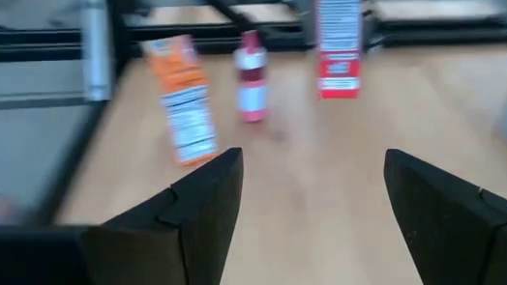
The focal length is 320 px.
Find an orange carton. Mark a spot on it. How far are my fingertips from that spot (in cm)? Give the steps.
Where the fingertips would meet: at (318, 162), depth ≈ 10.9 cm
Orange carton: at (169, 52), depth ≈ 29.7 cm
Ahead = object depth - fingertip depth = 29.7 - 10.9 = 18.8 cm
Right of the fingertips ≈ -12.2 cm
Down from the fingertips ≈ -7.2 cm
Straight-line distance = √(ahead² + right² + down²) = √(18.8² + (-12.2)² + (-7.2)²) = 23.5 cm
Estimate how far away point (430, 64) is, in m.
0.525
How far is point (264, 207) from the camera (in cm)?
31.9
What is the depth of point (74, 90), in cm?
45.6
